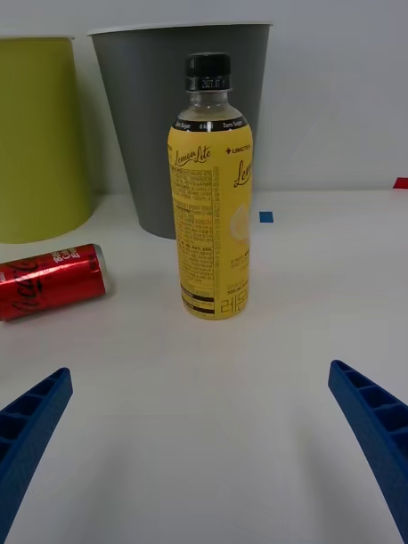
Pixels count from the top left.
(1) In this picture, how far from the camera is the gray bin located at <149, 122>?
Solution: 0.366 metres.
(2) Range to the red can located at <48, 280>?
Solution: 0.312 metres.
